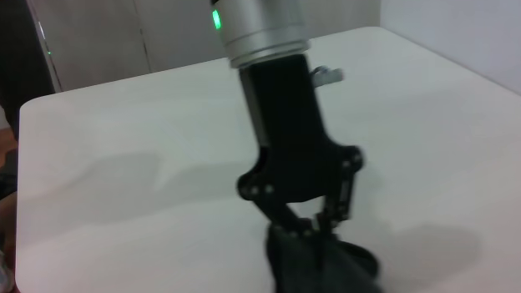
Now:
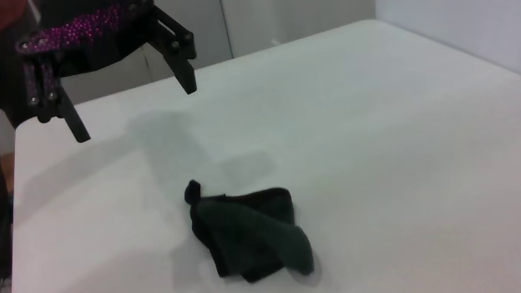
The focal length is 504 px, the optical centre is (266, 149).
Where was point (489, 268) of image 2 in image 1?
[474, 274]
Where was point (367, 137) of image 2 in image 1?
[365, 142]
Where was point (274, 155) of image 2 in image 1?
hidden
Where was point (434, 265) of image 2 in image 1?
[423, 268]
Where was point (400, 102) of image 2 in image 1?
[398, 110]
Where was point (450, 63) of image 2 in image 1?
[448, 77]
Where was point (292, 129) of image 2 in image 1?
hidden
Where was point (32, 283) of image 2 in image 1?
[36, 259]
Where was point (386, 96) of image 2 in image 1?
[386, 103]
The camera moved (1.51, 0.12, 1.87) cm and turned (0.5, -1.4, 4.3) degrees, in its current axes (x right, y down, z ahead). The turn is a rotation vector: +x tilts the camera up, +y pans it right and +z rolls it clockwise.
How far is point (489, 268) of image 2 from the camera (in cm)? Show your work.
Match in image 1: (474, 274)
Lens distortion: small
With the camera's turn undone = (474, 274) rotated by (-0.5, 1.4, -4.3) degrees = (498, 263)
Shift in x = 498 - 489 = 9 px, too small to triangulate
Depth: about 38.3 cm
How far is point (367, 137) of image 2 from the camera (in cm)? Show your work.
Match in image 1: (365, 142)
Lens distortion: small
With the camera's turn undone = (365, 142) rotated by (-0.5, 1.4, -4.3) degrees = (377, 138)
Shift in x = 377 - 367 = 10 px
Pixels from centre = 377 - 266 = 111 px
Depth = (focal length * move right - pixels from centre * move ahead) / shift = (504 * 1.51 - 111 * 1.87) / 10 = (761.04 - 207.57) / 10 = 553.47 / 10 = 55.3 cm
